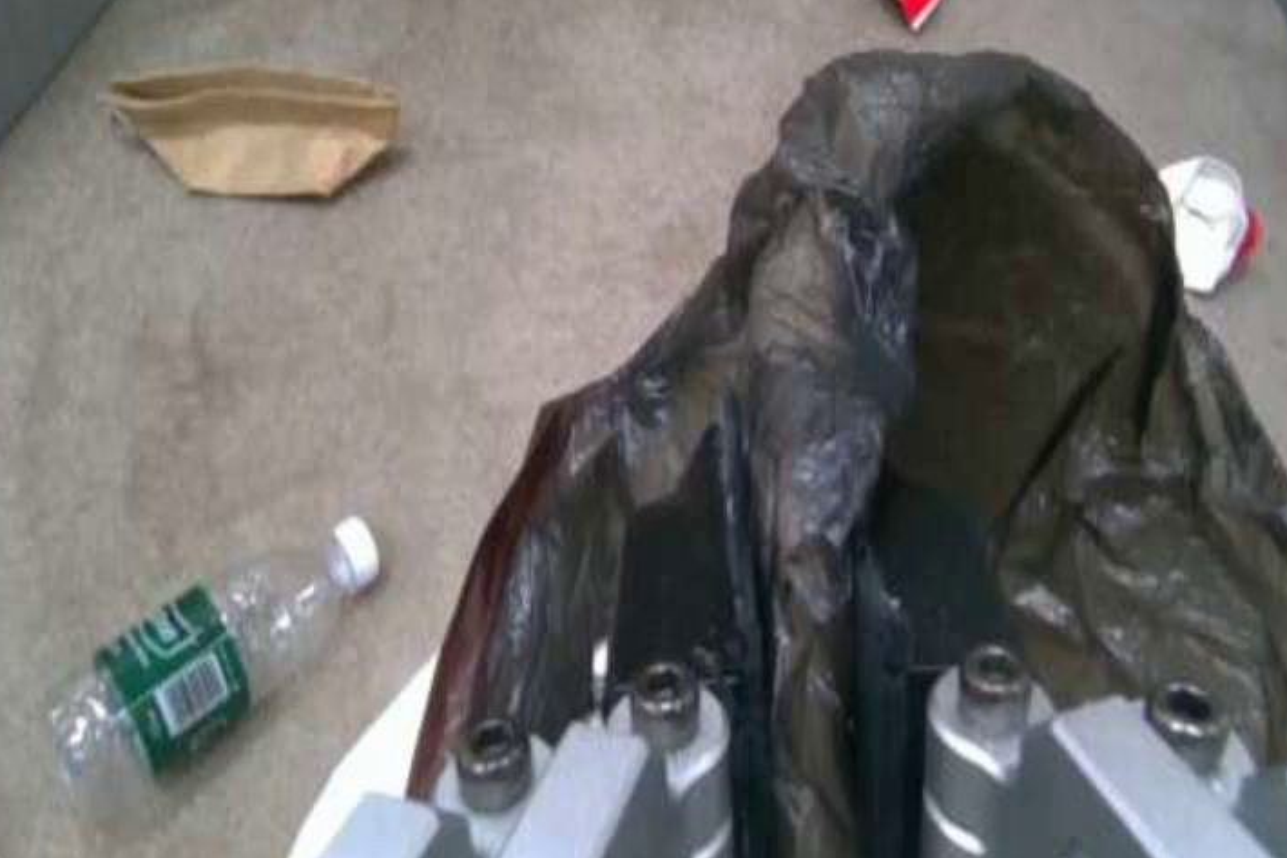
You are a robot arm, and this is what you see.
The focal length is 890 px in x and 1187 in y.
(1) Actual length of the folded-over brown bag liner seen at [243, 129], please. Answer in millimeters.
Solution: 205mm
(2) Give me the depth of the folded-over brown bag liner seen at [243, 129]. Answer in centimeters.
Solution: 72.7cm
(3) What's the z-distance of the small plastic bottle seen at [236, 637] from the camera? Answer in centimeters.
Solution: 49.0cm
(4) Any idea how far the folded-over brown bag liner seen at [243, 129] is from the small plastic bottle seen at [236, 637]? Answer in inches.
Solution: 15.1in
